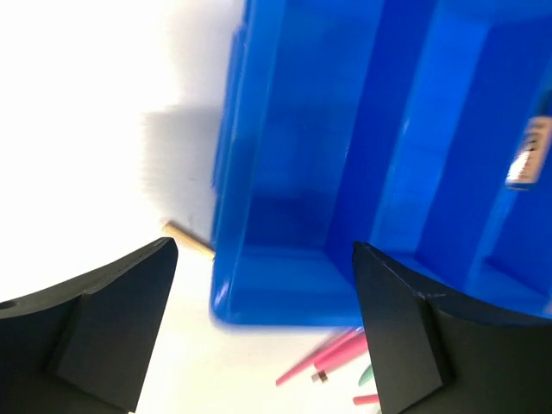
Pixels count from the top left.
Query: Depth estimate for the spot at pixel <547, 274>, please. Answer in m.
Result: 0.257 m
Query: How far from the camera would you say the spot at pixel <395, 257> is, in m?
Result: 0.275 m
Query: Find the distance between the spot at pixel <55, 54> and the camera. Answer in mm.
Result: 188 mm
